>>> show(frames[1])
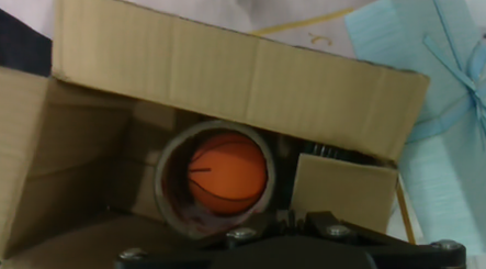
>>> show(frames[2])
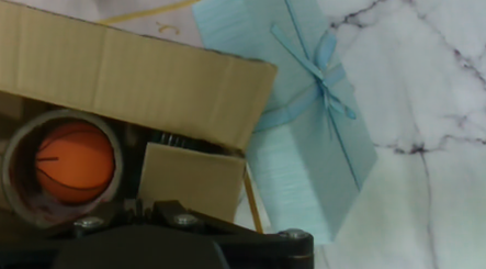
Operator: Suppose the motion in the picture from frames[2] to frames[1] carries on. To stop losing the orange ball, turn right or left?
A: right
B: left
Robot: A: right
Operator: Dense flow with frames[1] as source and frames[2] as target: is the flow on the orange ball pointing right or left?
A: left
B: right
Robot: A: left
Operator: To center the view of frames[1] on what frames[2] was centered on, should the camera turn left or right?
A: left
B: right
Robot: B: right
